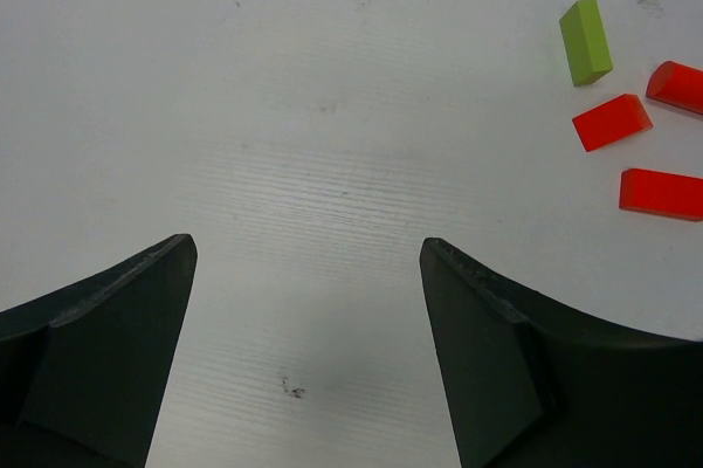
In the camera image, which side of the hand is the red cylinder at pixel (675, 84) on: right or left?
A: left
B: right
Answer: B
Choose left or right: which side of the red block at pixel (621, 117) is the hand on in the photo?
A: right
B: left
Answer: B
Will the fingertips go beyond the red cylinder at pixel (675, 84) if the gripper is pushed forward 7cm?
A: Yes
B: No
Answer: B
